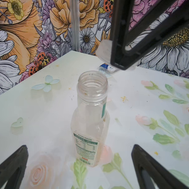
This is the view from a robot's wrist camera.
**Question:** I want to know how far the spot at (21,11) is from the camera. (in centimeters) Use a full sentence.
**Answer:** In this image, the depth of the spot at (21,11) is roughly 35.6cm.

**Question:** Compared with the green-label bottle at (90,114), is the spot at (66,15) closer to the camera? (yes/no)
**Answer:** no

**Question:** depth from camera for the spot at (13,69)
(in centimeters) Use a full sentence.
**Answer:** The spot at (13,69) sits 40.2cm from the camera.

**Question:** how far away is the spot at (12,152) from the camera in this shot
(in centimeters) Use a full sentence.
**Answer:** The distance from the camera to the spot at (12,152) is 24.6cm.

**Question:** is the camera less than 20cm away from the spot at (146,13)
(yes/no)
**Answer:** yes

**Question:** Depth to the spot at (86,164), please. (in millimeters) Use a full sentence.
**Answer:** The range from the camera to the spot at (86,164) is 244mm.

